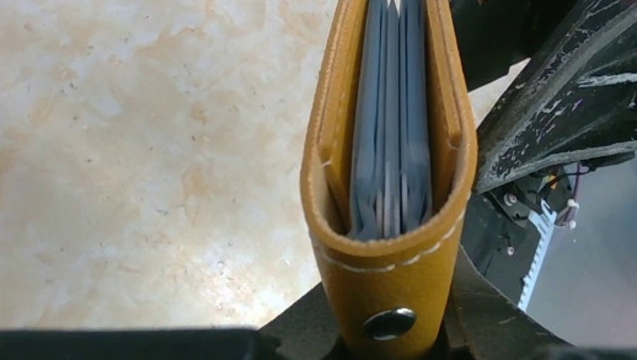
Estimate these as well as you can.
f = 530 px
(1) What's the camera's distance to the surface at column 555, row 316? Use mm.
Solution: ~530 mm.
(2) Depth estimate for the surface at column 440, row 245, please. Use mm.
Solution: ~60 mm.
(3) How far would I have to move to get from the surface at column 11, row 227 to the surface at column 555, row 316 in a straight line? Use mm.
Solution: ~481 mm.
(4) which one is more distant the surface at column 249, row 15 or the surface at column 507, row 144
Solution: The surface at column 249, row 15.
